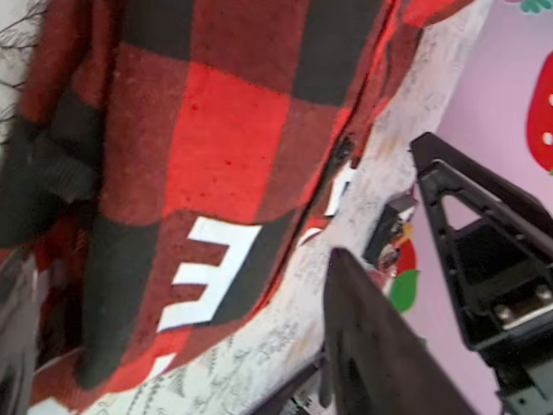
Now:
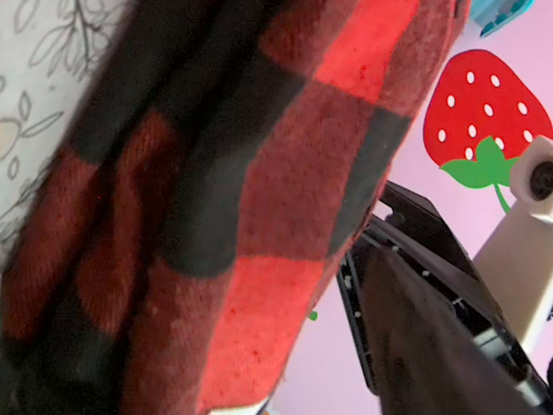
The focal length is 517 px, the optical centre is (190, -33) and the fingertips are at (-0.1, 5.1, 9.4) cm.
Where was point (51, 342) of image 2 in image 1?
[55, 119]
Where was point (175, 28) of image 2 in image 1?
out of view
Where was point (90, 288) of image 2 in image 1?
[80, 81]
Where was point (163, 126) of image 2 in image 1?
out of view
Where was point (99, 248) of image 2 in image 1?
[86, 53]
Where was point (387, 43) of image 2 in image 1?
out of view
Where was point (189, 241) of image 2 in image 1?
[140, 26]
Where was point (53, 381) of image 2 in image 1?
[53, 137]
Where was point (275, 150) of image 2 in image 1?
out of view
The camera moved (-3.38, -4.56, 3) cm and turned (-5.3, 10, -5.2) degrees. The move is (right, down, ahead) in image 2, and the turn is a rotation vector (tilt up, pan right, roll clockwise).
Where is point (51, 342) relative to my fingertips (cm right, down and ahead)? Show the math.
Match in image 1: (55, 119)
Lens distortion: small
With the camera's turn undone = (55, 119) rotated by (5.3, -10, 5.2) degrees = (-55, 59)
Parallax in y = 59 - 342 = -283 px
Pixels from centre = 59 - (-33) = 92 px
Depth = (focal length · move down - pixels from centre · move ahead) / parallax = (517 · (-4.56) - 92 · 3) / (-283) = (-2357.52 - 276) / (-283) = -2633.52 / (-283) = 9.3 cm
Right of the camera ≈ -2.5 cm
Down from the camera ≈ 6.3 cm
From the fingertips = (right, down, depth) - fingertips = (-2.5, 6.3, 9.3) - (-0.1, 5.1, 9.4) = (-2.4, 1.2, -0.1) cm
Between the fingers? maybe
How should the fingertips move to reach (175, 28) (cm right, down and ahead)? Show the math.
Match in image 1: out of view, so can't triangulate
Estimated depth ≈ 9.9 cm
Right of the camera = (x - centre x) · depth / focal length = (175 - 190) · 9.9 / 517 = -0.3 cm
Down from the camera = (y - centre y) · depth / focal length = (28 - (-33)) · 9.9 / 517 = 1.2 cm
From the fingertips = (right, down, depth) - fingertips = (-0.3, 1.2, 9.9) - (-0.1, 5.1, 9.4) = (-0.2, -3.9, 0.5) cm
Between the fingers? no
